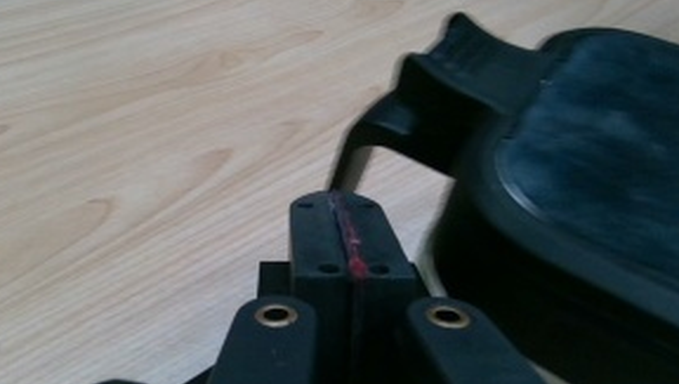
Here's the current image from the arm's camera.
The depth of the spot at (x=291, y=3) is 30 cm.
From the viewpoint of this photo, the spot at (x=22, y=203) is 17 cm away.
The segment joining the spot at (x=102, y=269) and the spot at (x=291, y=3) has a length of 20 cm.
